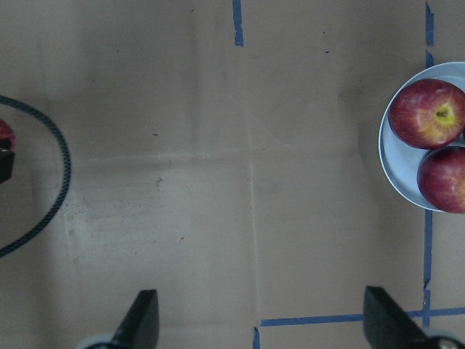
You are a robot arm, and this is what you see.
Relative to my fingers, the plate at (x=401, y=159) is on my right.
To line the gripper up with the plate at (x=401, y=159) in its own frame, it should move 8in right and 2in up.
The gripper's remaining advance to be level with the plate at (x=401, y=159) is 11in.
